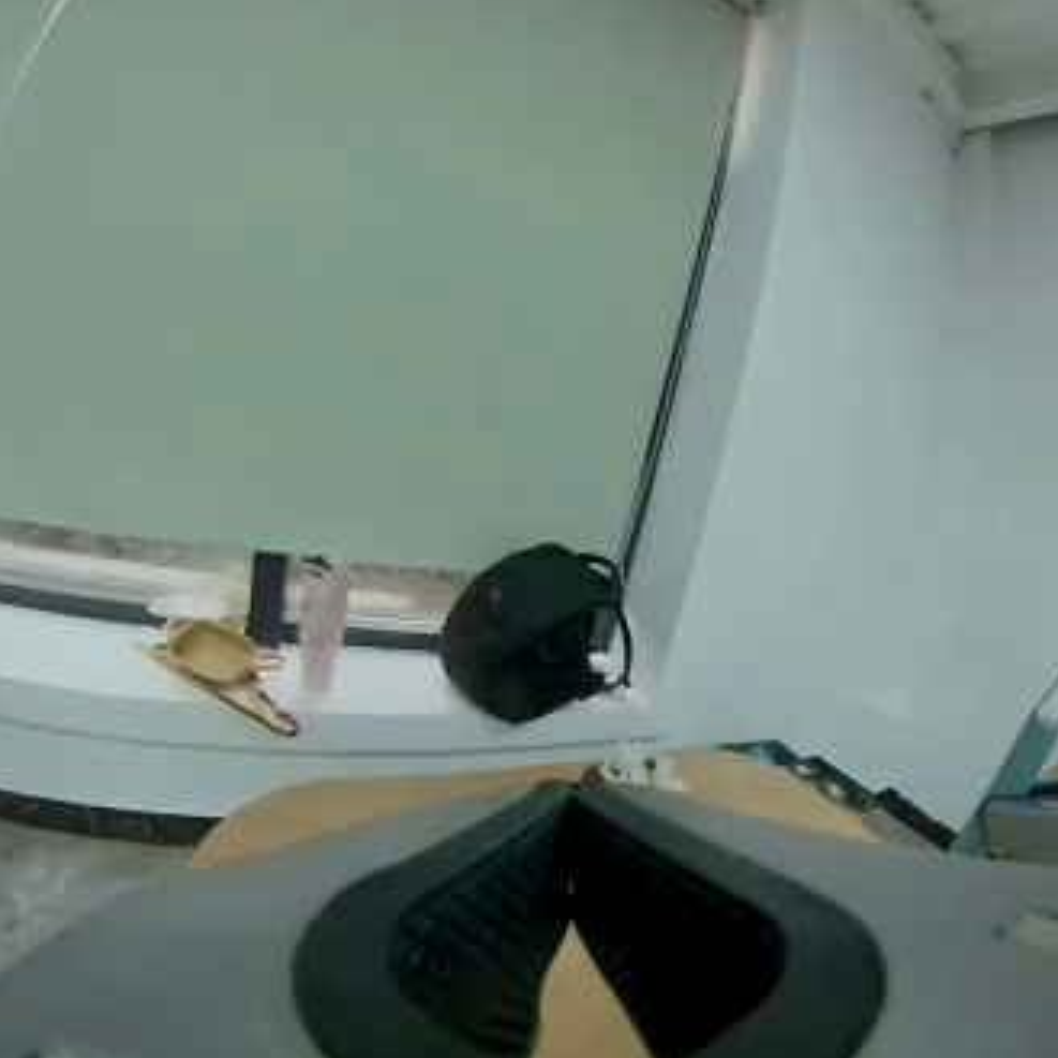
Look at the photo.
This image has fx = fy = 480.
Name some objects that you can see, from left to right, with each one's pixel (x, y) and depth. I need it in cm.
beige bag: [217, 657], 83.6 cm
pink water bottle: [323, 619], 87.6 cm
black backpack: [519, 641], 92.2 cm

